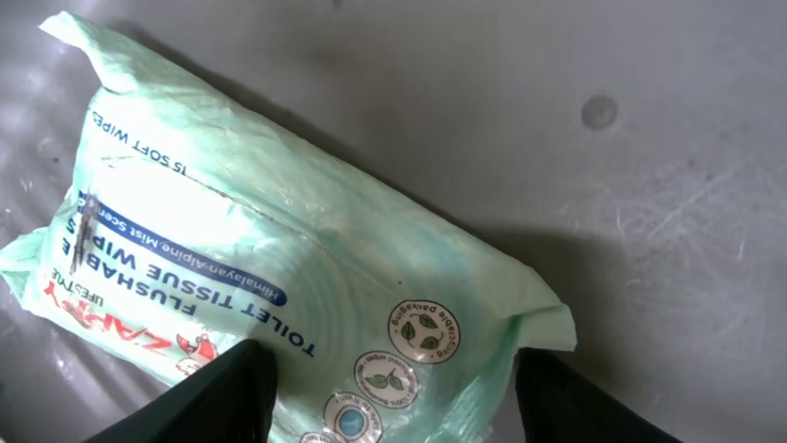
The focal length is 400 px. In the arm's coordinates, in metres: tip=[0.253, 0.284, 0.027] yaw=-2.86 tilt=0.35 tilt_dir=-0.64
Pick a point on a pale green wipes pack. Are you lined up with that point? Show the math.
Pale green wipes pack: pixel (283, 234)
Spot straight below the gripper: (391, 364)
Gap right in the image ≈ -0.022 m
Gap up in the image ≈ 0.032 m
Image right, in the arm's axes = (cos(yaw), sin(yaw)) = (cos(-2.86), sin(-2.86)) = (-0.961, -0.278)
Image up, in the arm's axes = (-sin(yaw), cos(yaw)) = (0.278, -0.961)
Move = gap right × image right + gap up × image up = -0.022 × (-0.961, -0.278) + 0.032 × (0.278, -0.961) = (0.030, -0.025) m
Goal = tip + move = (0.253, 0.284) + (0.030, -0.025) = (0.283, 0.259) m
Distance to move = √(0.030² + (-0.025)²) = 0.039 m
Lined up (within 0.02 m)? 0.039 ≥ 0.02, so no
